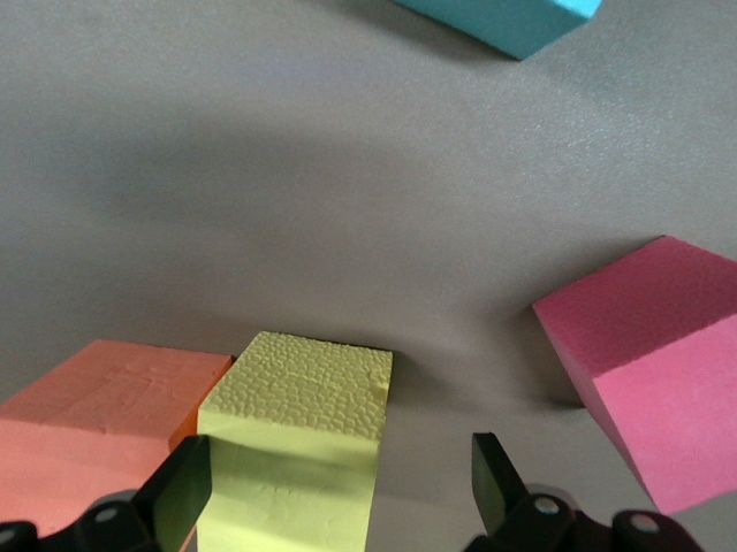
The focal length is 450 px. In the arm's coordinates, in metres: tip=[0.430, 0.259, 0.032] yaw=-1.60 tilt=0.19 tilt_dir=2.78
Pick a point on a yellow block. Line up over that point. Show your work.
Yellow block: pixel (293, 450)
Going straight down, the gripper lands at: (341, 439)
Offset right in the image ≈ -0.011 m
Offset up in the image ≈ 0.017 m (measured parallel to the ground, though from here the point appears below the landing spot)
Image right, in the arm's axes = (cos(yaw), sin(yaw)) = (cos(-1.60), sin(-1.60)) = (-0.029, -1.000)
Image up, in the arm's axes = (-sin(yaw), cos(yaw)) = (1.000, -0.029)
Move = offset right · image right + offset up · image up = -0.011 · (-0.029, -1.000) + 0.017 · (1.000, -0.029) = (0.017, 0.011) m
Target = tip + move = (0.430, 0.259) + (0.017, 0.011) = (0.447, 0.270) m
Distance to move = √(0.017² + 0.011²) = 0.02025 m
Lined up to begin with (within 0.02 m)? 0.02025 ≥ 0.02, so no
